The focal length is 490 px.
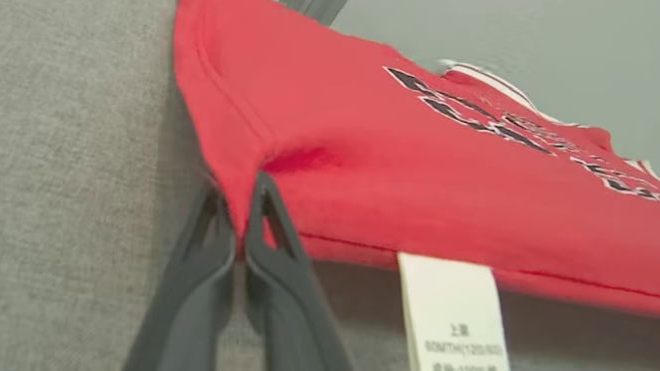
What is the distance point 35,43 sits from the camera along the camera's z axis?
0.165 meters

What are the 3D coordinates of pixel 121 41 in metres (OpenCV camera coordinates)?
(-0.088, -0.062, 0.193)

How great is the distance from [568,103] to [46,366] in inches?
33.44

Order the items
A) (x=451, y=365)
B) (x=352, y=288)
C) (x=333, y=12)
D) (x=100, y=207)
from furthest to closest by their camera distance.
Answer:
1. (x=333, y=12)
2. (x=352, y=288)
3. (x=100, y=207)
4. (x=451, y=365)

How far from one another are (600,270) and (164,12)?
20.7 centimetres

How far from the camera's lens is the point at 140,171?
0.154 m

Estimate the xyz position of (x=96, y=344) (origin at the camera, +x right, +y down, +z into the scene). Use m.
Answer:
(-0.057, 0.040, 0.113)

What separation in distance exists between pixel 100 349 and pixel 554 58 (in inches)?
30.36

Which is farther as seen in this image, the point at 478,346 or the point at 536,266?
the point at 536,266

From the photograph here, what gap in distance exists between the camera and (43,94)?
0.497 feet

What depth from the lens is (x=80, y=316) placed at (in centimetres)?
11.4

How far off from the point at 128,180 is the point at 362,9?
1.846ft

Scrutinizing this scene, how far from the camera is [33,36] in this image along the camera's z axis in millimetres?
167

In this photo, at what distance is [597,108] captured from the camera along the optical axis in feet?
2.761

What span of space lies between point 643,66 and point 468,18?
0.963 ft

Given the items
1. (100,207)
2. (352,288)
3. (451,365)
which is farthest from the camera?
(352,288)

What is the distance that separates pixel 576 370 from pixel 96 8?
248 mm

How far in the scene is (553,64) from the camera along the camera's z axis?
76.2 cm

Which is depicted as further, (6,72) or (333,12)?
(333,12)

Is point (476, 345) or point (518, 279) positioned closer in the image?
point (476, 345)

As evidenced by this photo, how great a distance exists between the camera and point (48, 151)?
0.138 metres

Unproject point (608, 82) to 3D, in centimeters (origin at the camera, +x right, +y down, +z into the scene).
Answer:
(40.5, -15.5, 80.5)

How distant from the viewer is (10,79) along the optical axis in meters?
0.147
